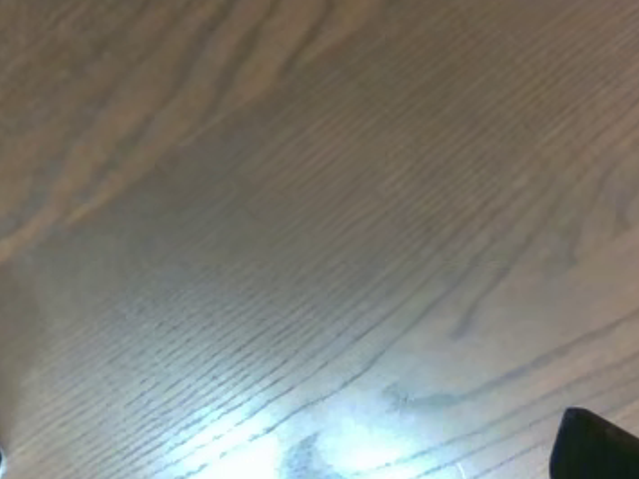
**Question:** Estimate depth: pixel (341, 121). In inches, please. Return JSON.
**Answer:** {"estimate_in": 12.5}

**Question:** Depth-wise, pixel (267, 80) or pixel (596, 301): which comes first? Return JSON.
**Answer:** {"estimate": "pixel (267, 80)"}

**Question:** So how far away from us is pixel (425, 117) in this picture, in inches? Return JSON.
**Answer:** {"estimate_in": 12.7}

**Question:** Pixel (371, 193) is less than 30 in from camera, true? Return JSON.
**Answer:** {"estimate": true}

**Question:** Estimate how far from the lens pixel (546, 262) is. In inches, please. Return JSON.
**Answer:** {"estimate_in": 13.6}

**Question:** Q: distance between pixel (267, 80) and pixel (546, 262), in inches? Return JSON.
**Answer:** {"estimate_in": 7.4}

